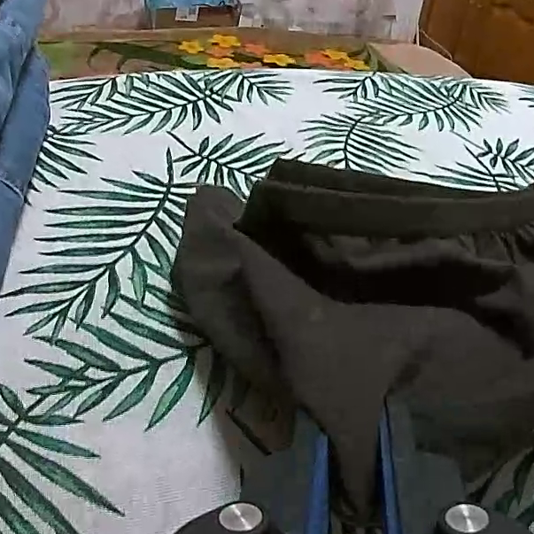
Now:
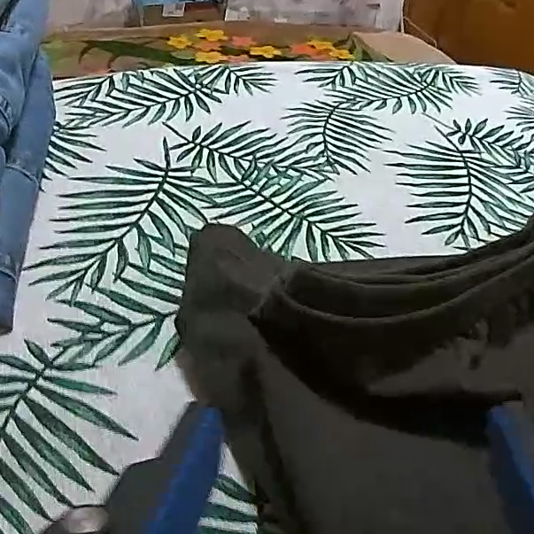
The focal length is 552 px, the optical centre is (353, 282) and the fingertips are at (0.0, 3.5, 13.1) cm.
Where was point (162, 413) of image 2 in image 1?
[153, 483]
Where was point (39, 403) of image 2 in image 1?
[10, 463]
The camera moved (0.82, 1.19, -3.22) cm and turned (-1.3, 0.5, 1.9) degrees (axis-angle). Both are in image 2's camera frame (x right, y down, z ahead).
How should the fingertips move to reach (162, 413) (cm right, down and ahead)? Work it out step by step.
Same point in image 1: (153, 483)
Lens distortion: too large to triangulate
Estimated depth ≈ 17.5 cm
Right of the camera ≈ -6.4 cm
Down from the camera ≈ 4.4 cm
From the fingertips = (right, down, depth) - fingertips = (-6.4, 4.4, 17.5) - (0.0, 3.5, 13.1) = (-6.4, 0.9, 4.4) cm
Between the fingers? no
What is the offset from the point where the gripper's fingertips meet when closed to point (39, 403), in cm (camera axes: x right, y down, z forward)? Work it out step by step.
Same point in image 1: (10, 463)
Lens distortion: too large to triangulate
Estimated depth ≈ 16.7 cm
Right of the camera ≈ -11.0 cm
Down from the camera ≈ 4.2 cm
From the fingertips = (right, down, depth) - fingertips = (-11.0, 4.2, 16.7) - (0.0, 3.5, 13.1) = (-11.0, 0.7, 3.6) cm
Between the fingers? no
